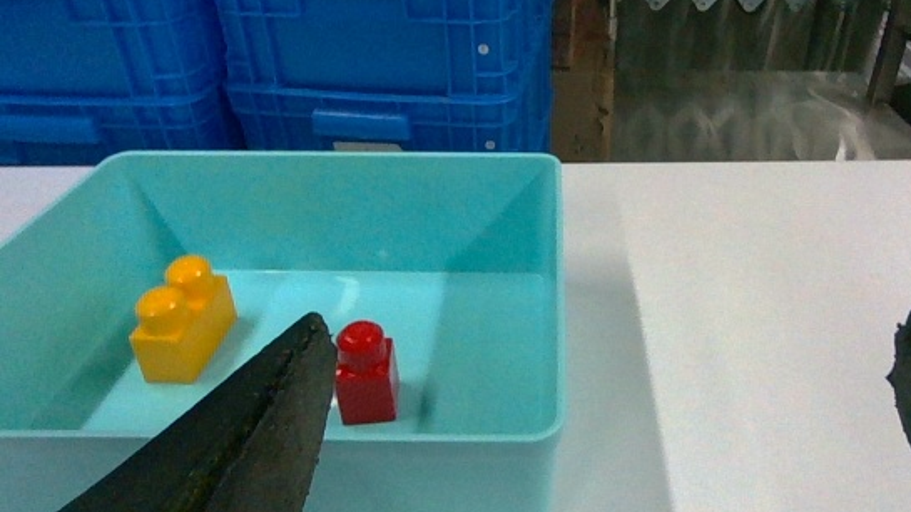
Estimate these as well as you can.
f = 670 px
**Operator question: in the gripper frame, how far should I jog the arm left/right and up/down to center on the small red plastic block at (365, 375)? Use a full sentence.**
To center the small red plastic block at (365, 375) on the tool axis, the gripper moves 11.0 cm left and 21.4 cm down.

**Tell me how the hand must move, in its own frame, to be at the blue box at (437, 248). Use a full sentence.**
The fingertips will meet the blue box at (437, 248) after a gripper-frame move of 9.4 cm left, 23.4 cm down and 32.2 cm forward.

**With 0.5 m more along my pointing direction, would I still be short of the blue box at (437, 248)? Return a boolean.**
false

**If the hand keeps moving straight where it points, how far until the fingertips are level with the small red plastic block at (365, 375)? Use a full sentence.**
In the gripper's forward direction, the gap from the tips to the small red plastic block at (365, 375) measures 18.2 cm.

